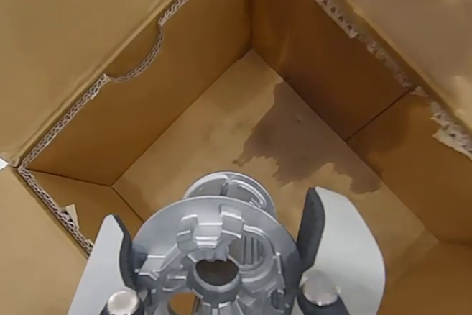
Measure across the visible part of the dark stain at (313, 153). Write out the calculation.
Real size ≈ 14.7 cm
Opposite edges: (257, 123), (378, 188)
Apparent size = √((378 − 257)² + (188 − 123)²) = 137 px
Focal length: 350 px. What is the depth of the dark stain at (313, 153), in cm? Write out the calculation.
Depth = focal length × real size / apparent size = 350 × 14.7 / 137 = 37.6 cm
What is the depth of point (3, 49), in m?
0.20
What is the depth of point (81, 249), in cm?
23.2
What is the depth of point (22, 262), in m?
0.23
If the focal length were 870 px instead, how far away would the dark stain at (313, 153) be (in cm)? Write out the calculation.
Depth = focal length × real size / apparent size = 870 × 14.7 / 137 = 93.4 cm
